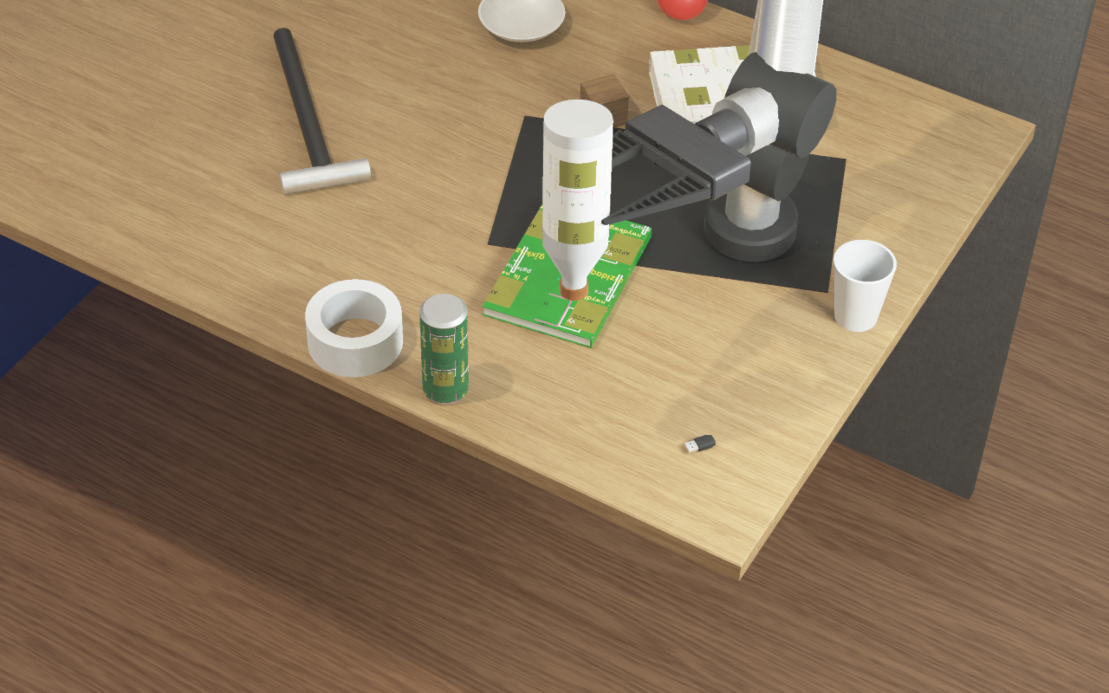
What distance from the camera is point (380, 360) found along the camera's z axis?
2.55 metres

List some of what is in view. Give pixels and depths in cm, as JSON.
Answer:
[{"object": "cube", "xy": [607, 96], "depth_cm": 282.7}, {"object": "USB stick", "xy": [700, 443], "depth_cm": 248.6}]

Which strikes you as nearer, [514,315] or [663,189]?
[663,189]

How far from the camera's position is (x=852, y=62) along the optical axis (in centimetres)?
295.6

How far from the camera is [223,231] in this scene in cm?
271.6

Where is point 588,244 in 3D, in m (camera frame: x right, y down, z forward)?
(0.035, -0.103, 2.244)

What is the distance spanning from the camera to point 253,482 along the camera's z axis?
357.6 cm

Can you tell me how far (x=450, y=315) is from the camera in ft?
8.01

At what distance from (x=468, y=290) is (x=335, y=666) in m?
0.90

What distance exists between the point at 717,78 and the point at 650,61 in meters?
0.10

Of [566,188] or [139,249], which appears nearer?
[566,188]

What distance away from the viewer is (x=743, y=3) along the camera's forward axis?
3144 millimetres

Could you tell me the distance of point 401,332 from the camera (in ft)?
8.44

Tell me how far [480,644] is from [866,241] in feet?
3.54

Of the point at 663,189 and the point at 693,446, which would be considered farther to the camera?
the point at 693,446

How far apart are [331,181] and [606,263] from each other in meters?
0.37

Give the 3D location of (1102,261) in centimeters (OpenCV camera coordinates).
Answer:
(97.8, -15.2, 395.8)

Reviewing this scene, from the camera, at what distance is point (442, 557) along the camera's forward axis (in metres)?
3.48
